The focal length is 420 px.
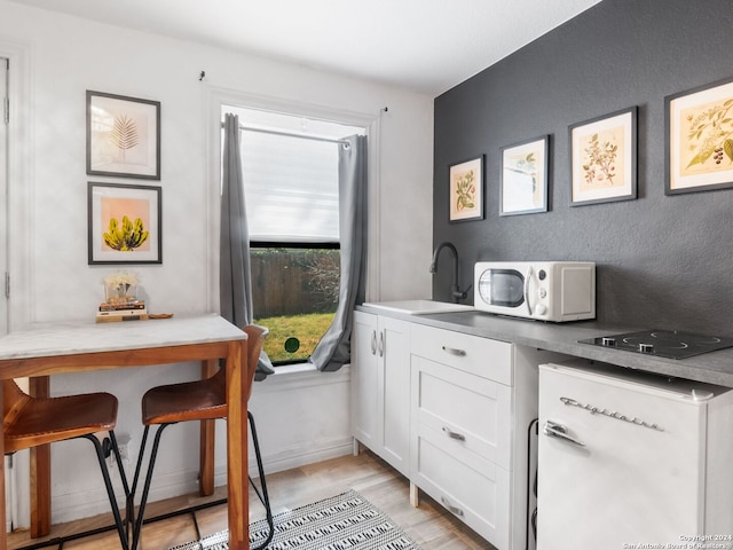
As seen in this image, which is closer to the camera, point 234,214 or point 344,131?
point 234,214

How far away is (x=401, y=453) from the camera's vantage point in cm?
228

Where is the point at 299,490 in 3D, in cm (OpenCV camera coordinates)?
(-37, 120, 236)

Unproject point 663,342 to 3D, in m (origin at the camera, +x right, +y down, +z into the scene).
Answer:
(1.02, 0.23, 1.45)

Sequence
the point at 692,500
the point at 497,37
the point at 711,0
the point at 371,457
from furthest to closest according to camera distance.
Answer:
the point at 371,457
the point at 497,37
the point at 711,0
the point at 692,500

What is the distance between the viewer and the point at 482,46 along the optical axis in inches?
94.1

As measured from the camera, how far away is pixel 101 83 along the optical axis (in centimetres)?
216

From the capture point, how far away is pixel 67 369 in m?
1.50

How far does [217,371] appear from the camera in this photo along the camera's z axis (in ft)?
7.43

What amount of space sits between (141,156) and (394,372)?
1.79m

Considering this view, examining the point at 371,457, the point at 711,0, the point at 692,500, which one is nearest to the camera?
the point at 692,500

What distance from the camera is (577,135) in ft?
6.85

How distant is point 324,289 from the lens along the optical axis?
2922 millimetres

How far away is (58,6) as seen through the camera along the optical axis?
2.03 m

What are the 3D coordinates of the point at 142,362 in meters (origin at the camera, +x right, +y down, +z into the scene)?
(-0.85, 0.33, 1.60)

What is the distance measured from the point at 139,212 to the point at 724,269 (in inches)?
104

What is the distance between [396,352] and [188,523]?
1.33 metres

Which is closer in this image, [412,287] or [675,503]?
[675,503]

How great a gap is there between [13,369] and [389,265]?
208 centimetres

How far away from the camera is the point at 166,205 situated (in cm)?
231

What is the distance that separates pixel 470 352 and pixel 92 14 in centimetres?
243

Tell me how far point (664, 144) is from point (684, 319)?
28.2 inches

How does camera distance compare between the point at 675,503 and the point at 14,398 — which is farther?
the point at 14,398
